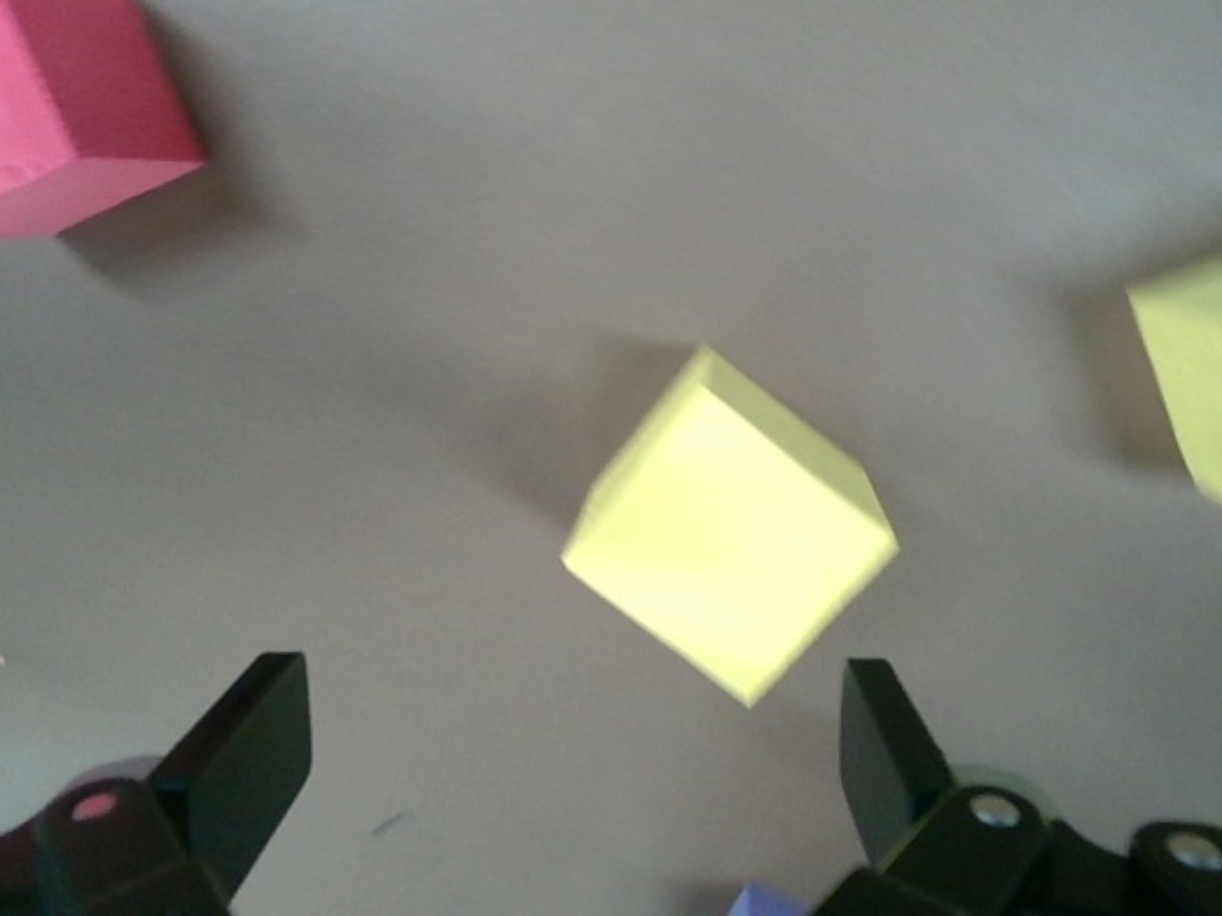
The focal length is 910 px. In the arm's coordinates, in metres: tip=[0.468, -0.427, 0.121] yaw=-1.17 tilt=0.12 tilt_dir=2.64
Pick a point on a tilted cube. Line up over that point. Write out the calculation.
Tilted cube: pixel (730, 526)
Spot straight below the gripper: (615, 569)
Offset right in the image: about 0.029 m
Offset up in the image: about 0.013 m
Image right, in the arm's axes = (cos(yaw), sin(yaw)) = (cos(-1.17), sin(-1.17)) = (0.390, -0.921)
Image up, in the arm's axes = (-sin(yaw), cos(yaw)) = (0.921, 0.390)
Move = offset right * image right + offset up * image up = 0.029 * (0.390, -0.921) + 0.013 * (0.921, 0.390) = (0.023, -0.022) m
Goal = tip + move = (0.468, -0.427) + (0.023, -0.022) = (0.491, -0.449) m
Distance to move = sqrt(0.023^2 + (-0.022)^2) = 0.032 m
Lined up already (within 0.02 m)? 0.032 >= 0.02, so no
